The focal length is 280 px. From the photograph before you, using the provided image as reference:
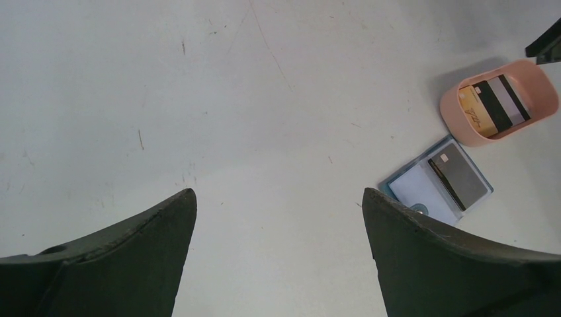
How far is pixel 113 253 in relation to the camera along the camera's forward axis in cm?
7.5

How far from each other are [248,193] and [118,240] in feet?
0.887

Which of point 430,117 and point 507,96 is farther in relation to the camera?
point 507,96

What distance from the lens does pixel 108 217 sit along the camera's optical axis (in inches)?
12.30

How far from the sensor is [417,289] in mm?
89

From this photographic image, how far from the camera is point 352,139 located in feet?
1.307

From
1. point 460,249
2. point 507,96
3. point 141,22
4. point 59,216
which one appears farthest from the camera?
point 507,96

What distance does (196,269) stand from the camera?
1.043 feet

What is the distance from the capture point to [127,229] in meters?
0.090

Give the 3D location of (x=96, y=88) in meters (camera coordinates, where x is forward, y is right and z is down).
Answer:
(0.345, -0.227, -0.088)

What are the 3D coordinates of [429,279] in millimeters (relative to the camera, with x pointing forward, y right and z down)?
(82, 43, 35)

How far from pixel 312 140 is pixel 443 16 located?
350 millimetres

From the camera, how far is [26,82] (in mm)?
330

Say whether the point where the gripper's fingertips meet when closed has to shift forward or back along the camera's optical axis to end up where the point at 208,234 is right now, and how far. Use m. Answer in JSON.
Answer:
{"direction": "forward", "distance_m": 0.180}

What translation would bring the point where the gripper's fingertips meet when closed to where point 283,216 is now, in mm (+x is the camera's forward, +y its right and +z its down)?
(203, 3, 53)

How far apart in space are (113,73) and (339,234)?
349mm

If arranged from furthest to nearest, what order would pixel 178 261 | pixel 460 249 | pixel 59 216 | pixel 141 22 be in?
pixel 141 22
pixel 59 216
pixel 178 261
pixel 460 249

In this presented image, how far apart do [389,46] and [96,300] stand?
0.491m

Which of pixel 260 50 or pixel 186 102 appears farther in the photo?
pixel 260 50

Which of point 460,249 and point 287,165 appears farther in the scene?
point 287,165

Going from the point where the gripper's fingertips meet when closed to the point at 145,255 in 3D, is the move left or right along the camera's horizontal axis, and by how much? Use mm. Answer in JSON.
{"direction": "left", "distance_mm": 43}

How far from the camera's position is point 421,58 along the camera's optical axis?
1.509 ft

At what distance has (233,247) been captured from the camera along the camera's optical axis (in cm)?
33.2

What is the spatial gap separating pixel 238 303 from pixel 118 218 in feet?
0.541

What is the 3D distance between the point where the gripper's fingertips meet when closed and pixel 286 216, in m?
0.210

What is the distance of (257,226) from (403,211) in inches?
10.06

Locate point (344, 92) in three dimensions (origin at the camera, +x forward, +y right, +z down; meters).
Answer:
(0.414, 0.091, -0.099)
